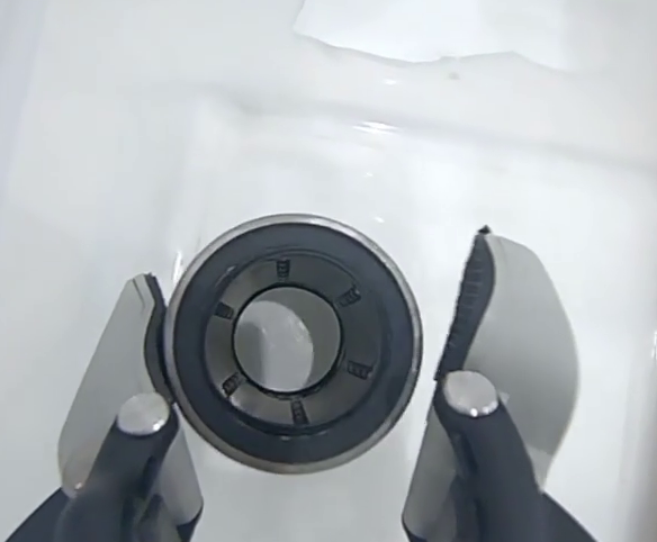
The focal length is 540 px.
The depth at point x=439, y=244 is 18.0 cm.
The estimated distance from point x=439, y=244 to point x=272, y=92 is 7.4 cm.
Between point x=415, y=260 and point x=591, y=219, the distance is 6.5 cm.
From where the picture was taken, point x=415, y=260 is about 17.9 cm away.
Point x=591, y=219 sits 18.5 cm from the camera.
The real-world distance between point x=483, y=28 and point x=414, y=240 is approximately 7.4 cm.
